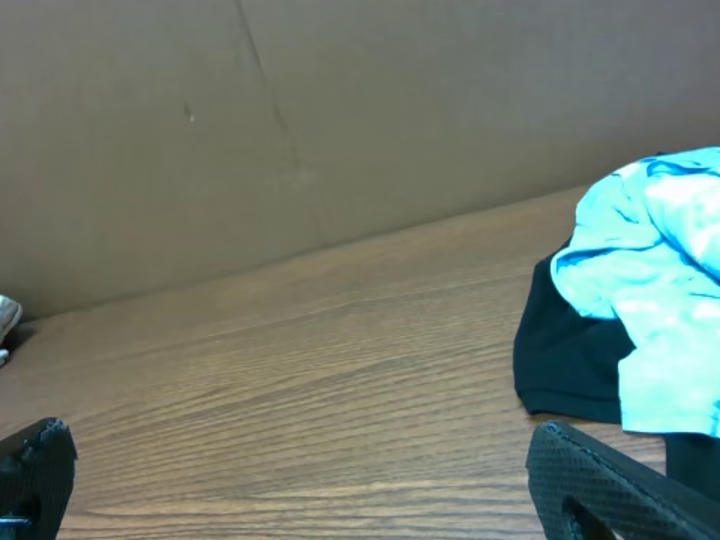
Horizontally, the tee at pixel <710, 255> is offset from the gripper to the right.
Distance from the fingertips to the black cloth at pixel <575, 360>: 28.8 cm.
The range from the camera to the tee at pixel <710, 255> is 33.3 cm.
